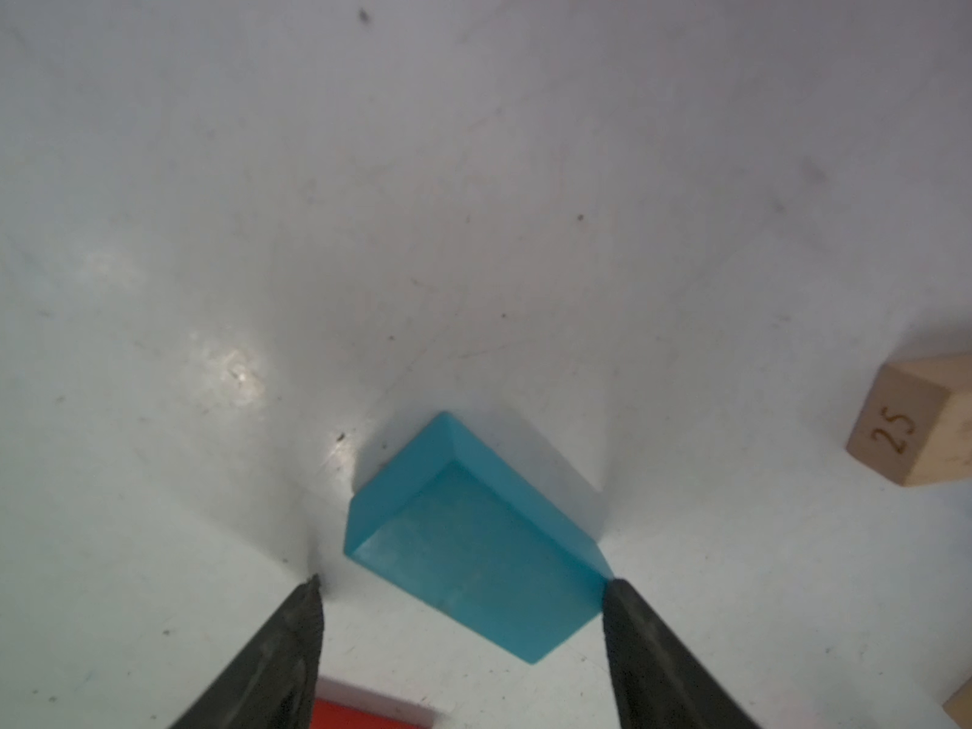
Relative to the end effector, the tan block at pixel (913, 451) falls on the right.
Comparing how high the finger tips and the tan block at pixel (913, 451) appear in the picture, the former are lower.
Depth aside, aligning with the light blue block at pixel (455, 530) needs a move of 2mm to the right and 25mm up.
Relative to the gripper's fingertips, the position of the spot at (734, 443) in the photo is higher.
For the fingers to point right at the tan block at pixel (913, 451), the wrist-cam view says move up.
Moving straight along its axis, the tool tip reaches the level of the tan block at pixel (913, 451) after 11mm.
